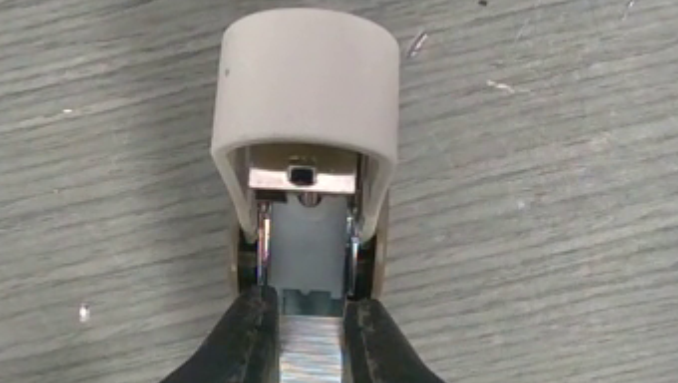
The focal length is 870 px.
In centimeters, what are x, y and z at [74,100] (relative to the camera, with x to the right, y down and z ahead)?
(-5.0, -1.7, 16.4)

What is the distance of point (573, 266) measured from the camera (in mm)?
173

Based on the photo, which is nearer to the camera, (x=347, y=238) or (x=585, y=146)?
(x=347, y=238)

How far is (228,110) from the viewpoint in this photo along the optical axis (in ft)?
0.420

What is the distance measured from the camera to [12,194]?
0.554 ft

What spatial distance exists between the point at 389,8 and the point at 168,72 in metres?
0.043

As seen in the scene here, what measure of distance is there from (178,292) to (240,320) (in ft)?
0.163

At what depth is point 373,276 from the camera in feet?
0.501

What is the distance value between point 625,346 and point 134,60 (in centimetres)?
11.4

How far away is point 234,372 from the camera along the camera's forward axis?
10.4 cm

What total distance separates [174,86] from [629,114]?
87mm

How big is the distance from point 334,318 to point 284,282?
11 millimetres

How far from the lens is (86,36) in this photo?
0.529ft

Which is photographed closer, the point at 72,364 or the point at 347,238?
the point at 347,238

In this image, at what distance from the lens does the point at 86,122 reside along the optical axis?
16.5 centimetres

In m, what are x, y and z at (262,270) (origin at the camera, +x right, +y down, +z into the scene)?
(-0.013, 0.013, 0.143)

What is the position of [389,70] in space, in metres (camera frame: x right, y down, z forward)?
(0.008, -0.018, 0.133)

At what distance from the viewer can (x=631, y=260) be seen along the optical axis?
6.81 inches

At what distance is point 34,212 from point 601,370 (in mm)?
120

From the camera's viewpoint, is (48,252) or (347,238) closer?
(347,238)

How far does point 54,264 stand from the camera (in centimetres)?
17.3
